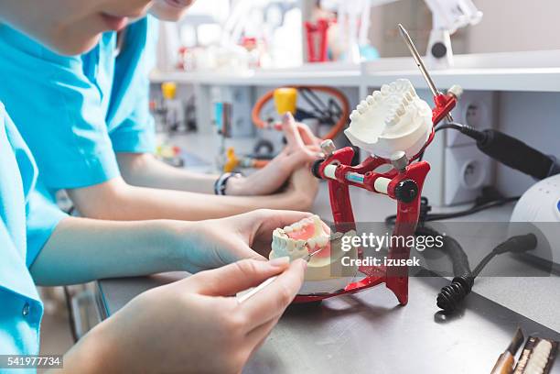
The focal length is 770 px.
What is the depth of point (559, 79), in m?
0.687
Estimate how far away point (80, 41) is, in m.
0.590
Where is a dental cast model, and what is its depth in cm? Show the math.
Position in the image: (391, 121)
Endpoints: (347, 136), (430, 108)
Size in pixels = sqrt((430 - 347)^2 + (136 - 108)^2) = 88 px
Actual size: about 6.4 cm
Depth = focal length * actual size / size in pixels = 770 * 6.4 / 88 = 56.0 cm
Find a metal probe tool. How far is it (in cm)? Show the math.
Position in the image: (421, 64)
Endpoints: (399, 24), (451, 121)
Size in pixels = sqrt((451 - 399)^2 + (121 - 24)^2) = 110 px
Actual size: about 9.2 cm
Depth = focal length * actual size / size in pixels = 770 * 9.2 / 110 = 64.4 cm
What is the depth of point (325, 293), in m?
0.593
